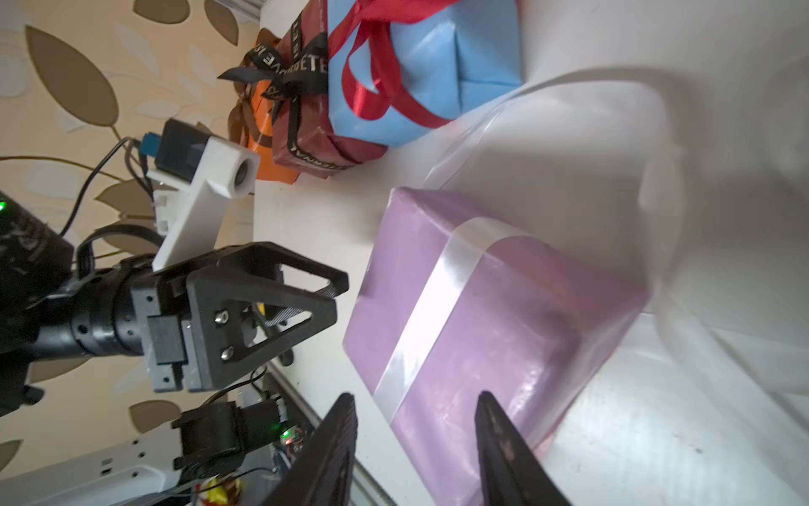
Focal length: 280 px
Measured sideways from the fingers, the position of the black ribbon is 101 mm left.
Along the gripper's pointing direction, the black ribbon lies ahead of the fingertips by 221 mm.
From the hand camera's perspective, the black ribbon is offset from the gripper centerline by 100 mm up.
